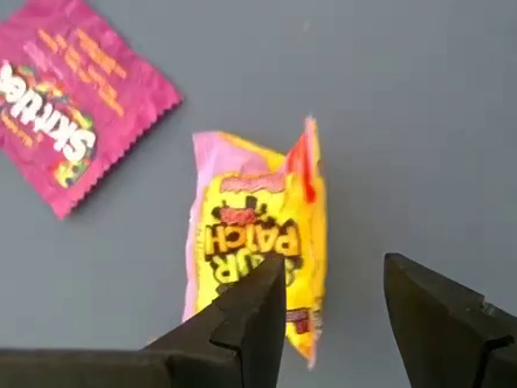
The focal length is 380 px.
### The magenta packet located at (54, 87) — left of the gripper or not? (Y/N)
Y

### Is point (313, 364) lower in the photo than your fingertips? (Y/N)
Y

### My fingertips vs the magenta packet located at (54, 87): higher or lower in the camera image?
lower

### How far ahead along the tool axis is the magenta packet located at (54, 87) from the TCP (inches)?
2.9

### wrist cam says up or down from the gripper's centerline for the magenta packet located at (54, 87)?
up

